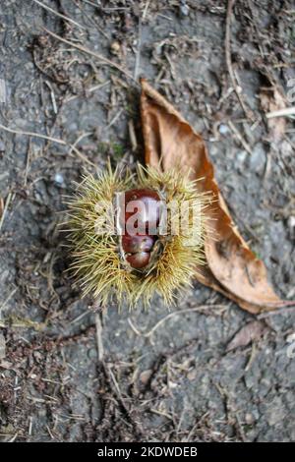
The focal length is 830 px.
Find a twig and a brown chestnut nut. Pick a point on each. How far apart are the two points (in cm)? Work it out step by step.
Twig: at (172, 316), depth ≈ 45.9 cm
Brown chestnut nut: at (142, 211), depth ≈ 39.5 cm
Gap across the image ≈ 5.8 cm
Depth gap = 45.9 - 39.5 = 6.4 cm
Straight-line distance = sqrt(gap across the image^2 + depth gap^2) = sqrt(5.8^2 + 6.4^2) = 8.6 cm
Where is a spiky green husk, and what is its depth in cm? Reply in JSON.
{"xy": [105, 246], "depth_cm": 39.0}
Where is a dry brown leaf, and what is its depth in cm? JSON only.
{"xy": [247, 334], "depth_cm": 46.5}
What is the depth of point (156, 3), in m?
0.452
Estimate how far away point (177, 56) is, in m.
0.457
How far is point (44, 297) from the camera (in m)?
0.447
